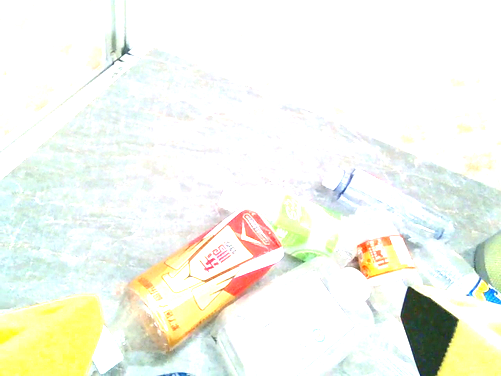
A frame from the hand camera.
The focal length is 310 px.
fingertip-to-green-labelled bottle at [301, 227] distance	24 cm
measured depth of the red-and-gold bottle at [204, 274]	26 cm
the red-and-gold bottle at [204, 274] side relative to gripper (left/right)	Left
